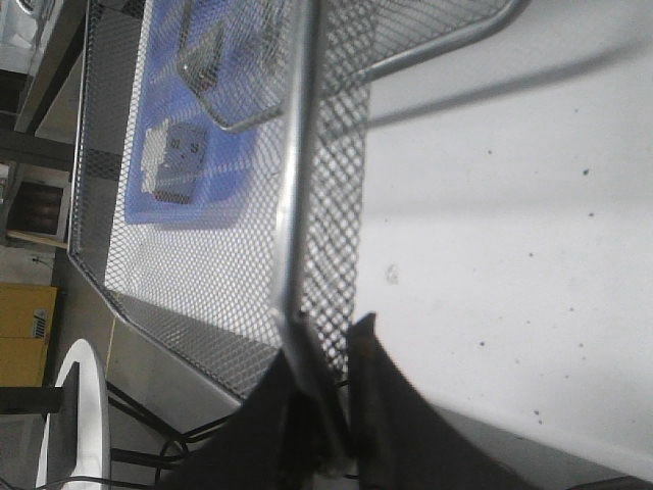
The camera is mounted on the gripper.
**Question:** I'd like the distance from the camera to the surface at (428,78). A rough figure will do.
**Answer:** 24cm

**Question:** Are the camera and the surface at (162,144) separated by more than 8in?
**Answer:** Yes

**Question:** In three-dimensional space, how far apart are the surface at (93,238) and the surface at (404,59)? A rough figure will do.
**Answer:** 23cm

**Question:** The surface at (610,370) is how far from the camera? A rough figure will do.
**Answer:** 15cm

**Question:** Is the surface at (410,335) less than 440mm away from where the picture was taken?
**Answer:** Yes

